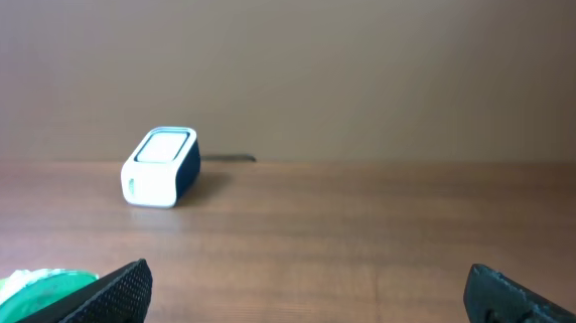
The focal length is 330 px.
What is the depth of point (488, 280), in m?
0.08
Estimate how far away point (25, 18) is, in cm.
55.6
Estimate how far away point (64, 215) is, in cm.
47.9
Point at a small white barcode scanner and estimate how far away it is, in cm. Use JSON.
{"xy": [160, 171], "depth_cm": 48.0}
